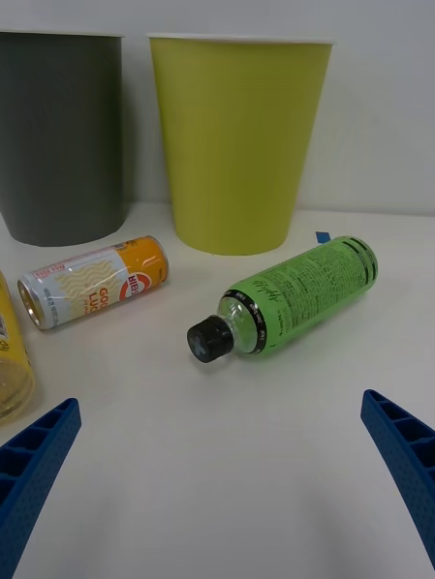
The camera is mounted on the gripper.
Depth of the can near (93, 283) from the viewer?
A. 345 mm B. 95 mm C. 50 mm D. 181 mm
A
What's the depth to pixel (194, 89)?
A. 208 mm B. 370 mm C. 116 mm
B
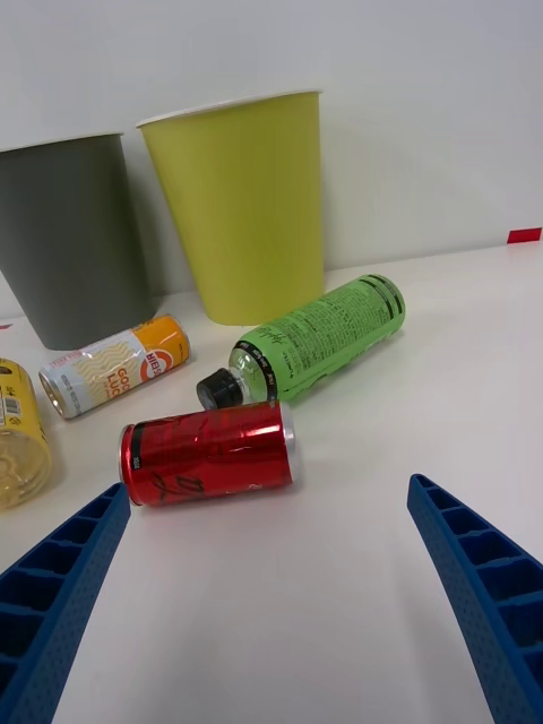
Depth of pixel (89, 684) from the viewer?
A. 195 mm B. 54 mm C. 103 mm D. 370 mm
A
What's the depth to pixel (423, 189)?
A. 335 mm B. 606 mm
B
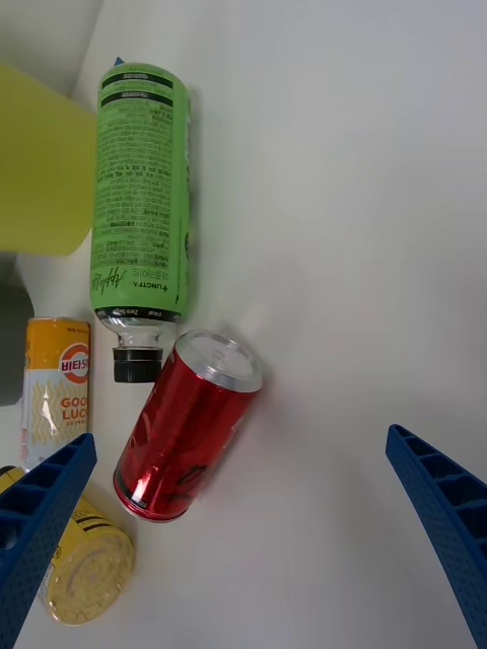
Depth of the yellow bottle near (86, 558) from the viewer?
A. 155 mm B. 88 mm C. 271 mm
C
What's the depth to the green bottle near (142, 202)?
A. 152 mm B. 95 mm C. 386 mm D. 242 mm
D
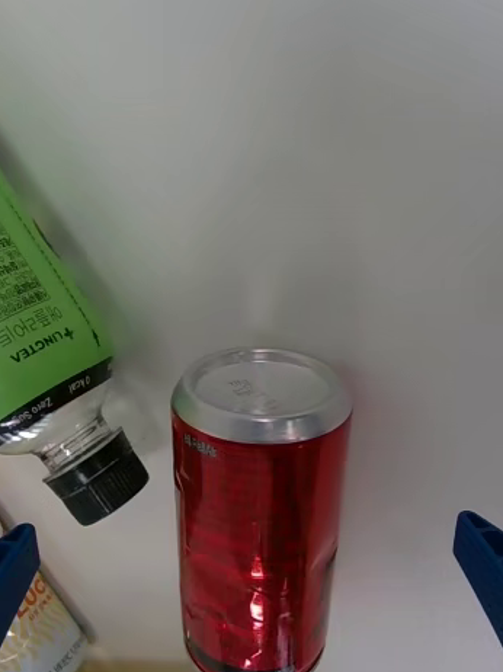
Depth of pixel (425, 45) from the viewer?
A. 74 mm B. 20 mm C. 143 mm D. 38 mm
C
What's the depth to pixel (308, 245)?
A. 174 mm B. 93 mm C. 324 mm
A
